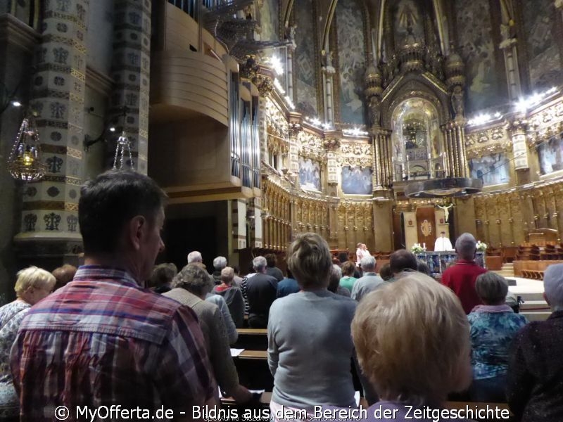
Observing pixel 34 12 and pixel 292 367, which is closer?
pixel 292 367

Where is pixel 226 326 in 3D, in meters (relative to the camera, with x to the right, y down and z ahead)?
(-0.44, 0.93, 3.10)

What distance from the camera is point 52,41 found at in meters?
5.34

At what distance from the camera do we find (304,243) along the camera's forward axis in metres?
2.37

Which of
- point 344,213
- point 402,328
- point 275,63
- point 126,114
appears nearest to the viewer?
point 402,328

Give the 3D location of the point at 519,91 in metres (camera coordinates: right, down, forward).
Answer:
(12.56, -6.31, 20.34)

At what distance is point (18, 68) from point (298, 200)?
46.9 ft

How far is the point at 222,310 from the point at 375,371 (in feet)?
7.72

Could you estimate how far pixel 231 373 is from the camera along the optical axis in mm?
2410

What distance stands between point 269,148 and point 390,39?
1459cm

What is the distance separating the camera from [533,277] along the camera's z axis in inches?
541

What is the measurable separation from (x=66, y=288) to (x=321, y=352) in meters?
1.29

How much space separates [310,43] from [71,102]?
19498 mm

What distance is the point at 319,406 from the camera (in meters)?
1.97

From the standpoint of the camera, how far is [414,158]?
2392 centimetres

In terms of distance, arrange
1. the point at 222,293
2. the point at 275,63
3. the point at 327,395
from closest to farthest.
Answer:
the point at 327,395 < the point at 222,293 < the point at 275,63

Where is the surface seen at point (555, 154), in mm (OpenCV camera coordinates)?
(12952, -2677, 18172)

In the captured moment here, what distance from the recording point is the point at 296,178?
19.0m

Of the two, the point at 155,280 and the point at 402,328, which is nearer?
the point at 402,328

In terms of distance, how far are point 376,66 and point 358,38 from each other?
230 cm

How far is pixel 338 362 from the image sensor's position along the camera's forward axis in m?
2.02

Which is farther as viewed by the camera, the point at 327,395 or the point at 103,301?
the point at 327,395

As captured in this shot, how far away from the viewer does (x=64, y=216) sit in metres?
5.18
